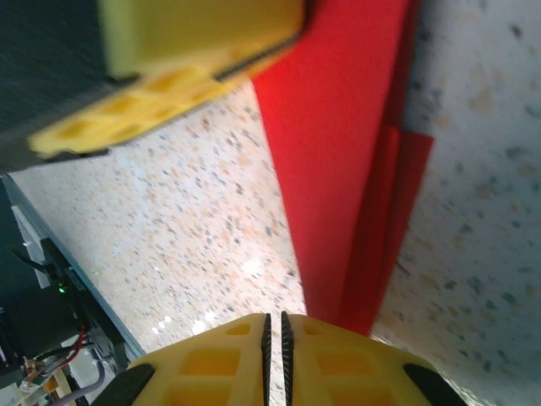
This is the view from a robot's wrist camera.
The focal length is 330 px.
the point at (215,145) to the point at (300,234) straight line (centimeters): 4.4
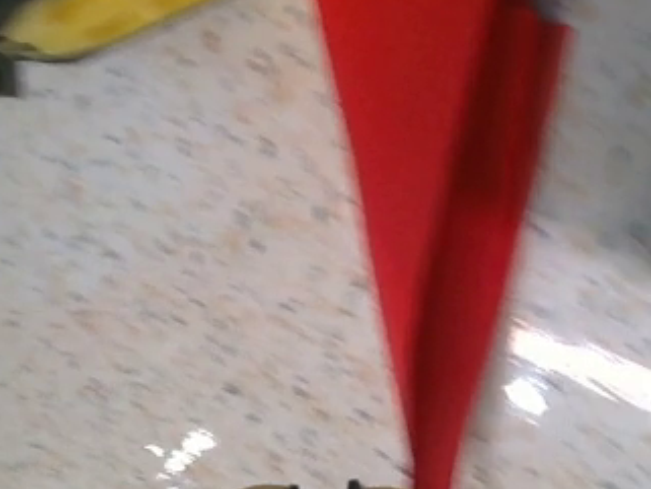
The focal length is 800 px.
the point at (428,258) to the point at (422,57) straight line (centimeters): 3.4
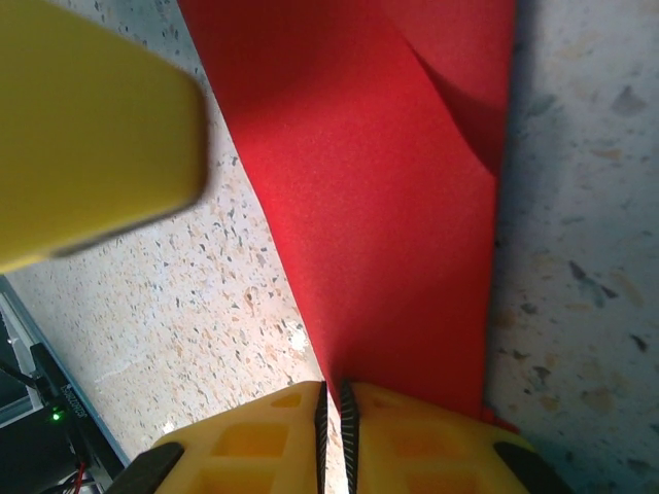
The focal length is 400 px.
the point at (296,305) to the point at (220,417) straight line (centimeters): 3.3
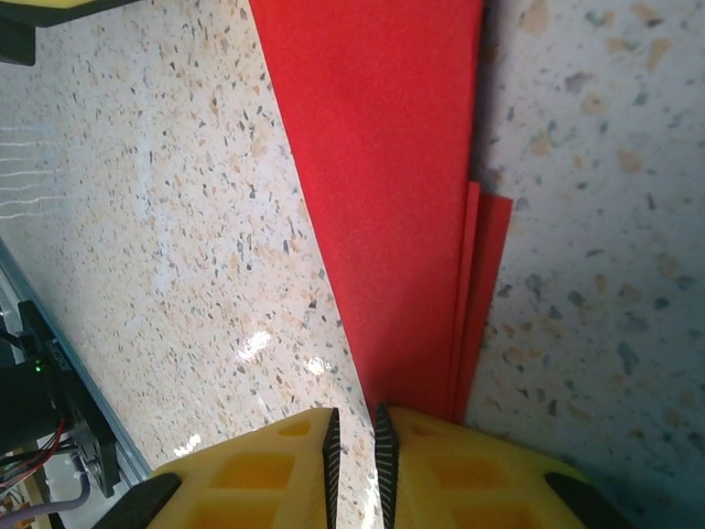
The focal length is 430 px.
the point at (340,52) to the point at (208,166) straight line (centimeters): 6.3
